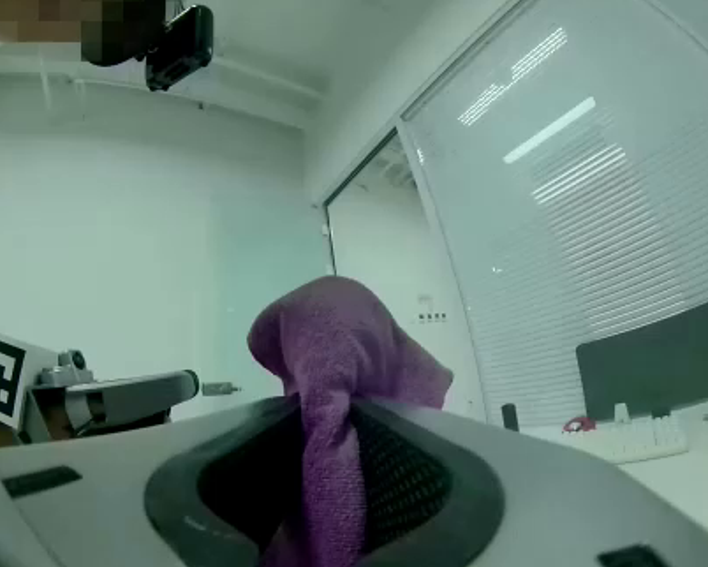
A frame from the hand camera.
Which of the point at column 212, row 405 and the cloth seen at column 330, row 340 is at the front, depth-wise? The cloth seen at column 330, row 340, by the look of it.
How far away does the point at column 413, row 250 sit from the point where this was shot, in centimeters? Roughly 293.2 cm.
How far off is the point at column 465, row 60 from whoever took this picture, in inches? The camera is 40.1 in from the point at column 465, row 60.
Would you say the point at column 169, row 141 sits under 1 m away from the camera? no
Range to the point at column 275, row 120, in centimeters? The camera is 213.5 cm from the point at column 275, row 120.
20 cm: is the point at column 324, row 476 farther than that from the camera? no
